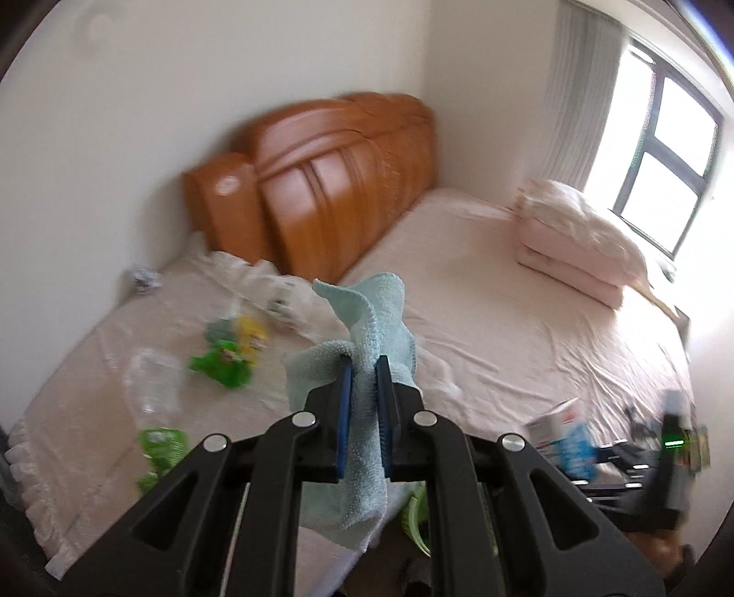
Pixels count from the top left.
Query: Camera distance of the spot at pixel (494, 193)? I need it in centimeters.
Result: Roughly 155.1 cm.
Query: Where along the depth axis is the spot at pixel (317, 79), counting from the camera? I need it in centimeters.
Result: 67.4 cm or so.
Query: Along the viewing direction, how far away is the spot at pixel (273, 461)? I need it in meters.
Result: The depth is 0.060 m.
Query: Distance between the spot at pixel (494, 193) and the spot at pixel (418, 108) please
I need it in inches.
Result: Roughly 28.3 in in a straight line.
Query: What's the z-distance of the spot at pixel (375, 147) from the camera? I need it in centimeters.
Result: Somewhere near 93.4 cm.
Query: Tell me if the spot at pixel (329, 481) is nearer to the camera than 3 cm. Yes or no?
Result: No
